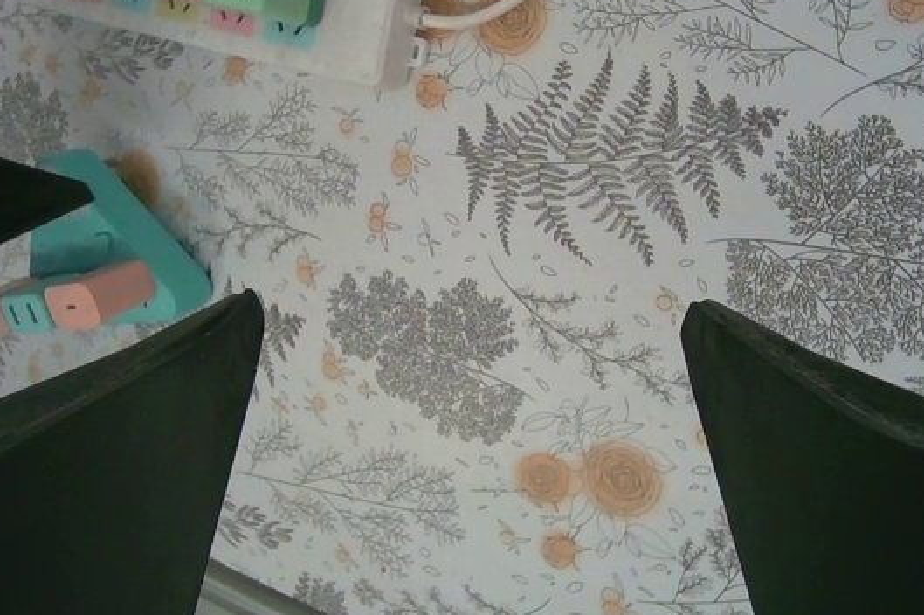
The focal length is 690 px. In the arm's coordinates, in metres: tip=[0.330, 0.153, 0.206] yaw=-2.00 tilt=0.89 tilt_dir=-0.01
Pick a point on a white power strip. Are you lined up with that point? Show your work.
White power strip: pixel (367, 42)
Where the gripper would land, going straight down: (660, 236)
Offset right in the picture: about -0.140 m
Offset up in the picture: about 0.093 m
Picture right, in the arm's axes = (cos(yaw), sin(yaw)) = (cos(-2.00), sin(-2.00)) = (-0.416, -0.909)
Picture up, in the arm's axes = (-sin(yaw), cos(yaw)) = (0.909, -0.416)
Move = offset right * picture right + offset up * picture up = -0.140 * (-0.416, -0.909) + 0.093 * (0.909, -0.416) = (0.143, 0.089) m
Target = tip + move = (0.330, 0.153) + (0.143, 0.089) = (0.473, 0.242) m
Distance to move = sqrt(0.143^2 + 0.089^2) = 0.168 m
Lined up (within 0.02 m)? 0.168 >= 0.02, so no
